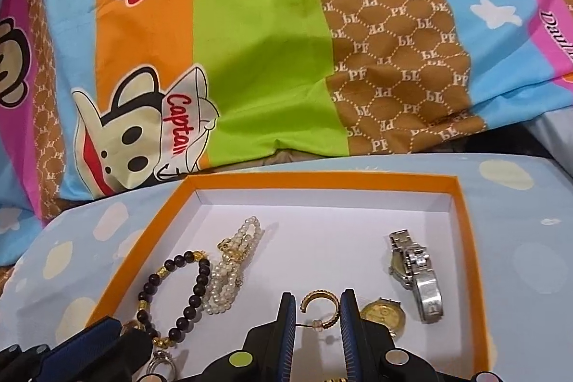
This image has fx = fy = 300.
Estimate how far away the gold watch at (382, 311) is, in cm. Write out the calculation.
Physical span ≈ 2.1 cm
Opposite edges: (369, 303), (405, 325)
Span in the image = √((405 − 369)² + (325 − 303)²) = 42 px
Distance = focal length × physical span ÷ span in the image = 300 × 2.1 ÷ 42 = 15.0 cm
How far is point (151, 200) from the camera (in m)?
0.261
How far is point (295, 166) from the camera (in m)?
0.272
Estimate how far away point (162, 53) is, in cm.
25.9
